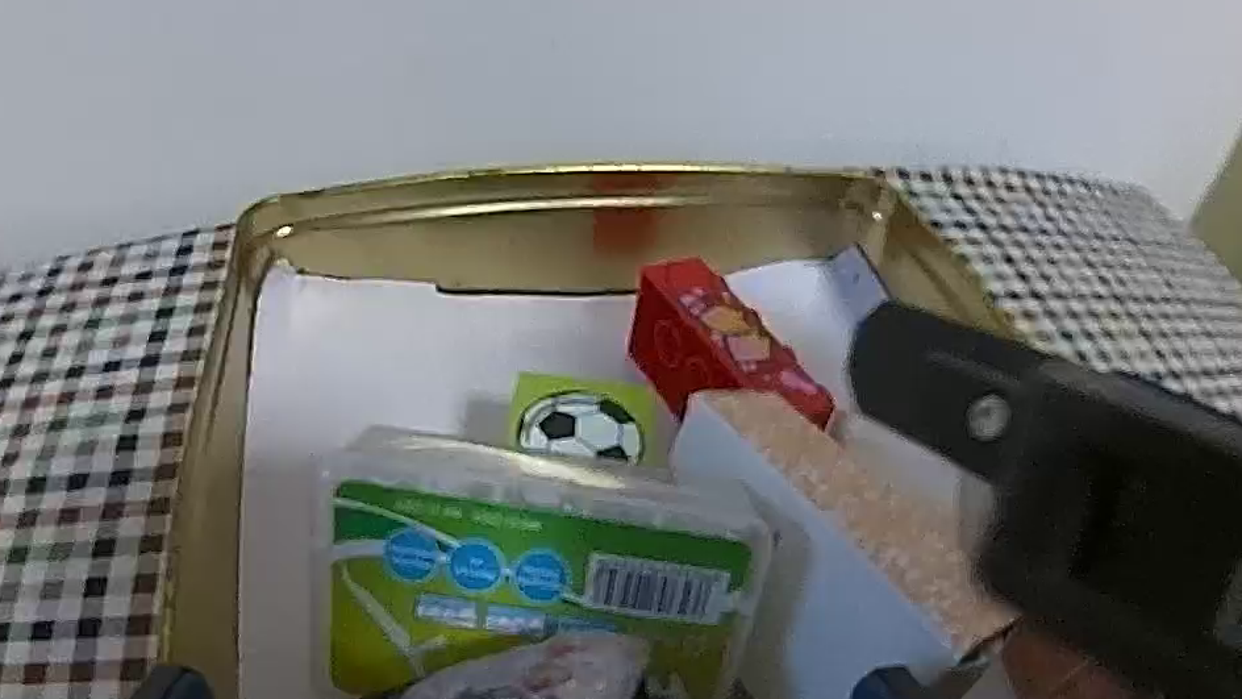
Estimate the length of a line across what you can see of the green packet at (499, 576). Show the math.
Real size ≈ 7.3 cm
Edge pixels: (325, 558), (755, 603)
Size in pixels = √((755 − 325)² + (603 − 558)²) = 432 px
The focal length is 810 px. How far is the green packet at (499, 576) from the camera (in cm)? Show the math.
Distance = focal length × real size ÷ size in pixels = 810 × 7.3 ÷ 432 = 13.7 cm
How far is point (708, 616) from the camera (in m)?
0.133
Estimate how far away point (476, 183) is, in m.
0.220
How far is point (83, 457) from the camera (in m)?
0.207
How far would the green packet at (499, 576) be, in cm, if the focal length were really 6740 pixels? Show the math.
Distance = focal length × real size ÷ size in pixels = 6740 × 7.3 ÷ 432 = 113.9 cm
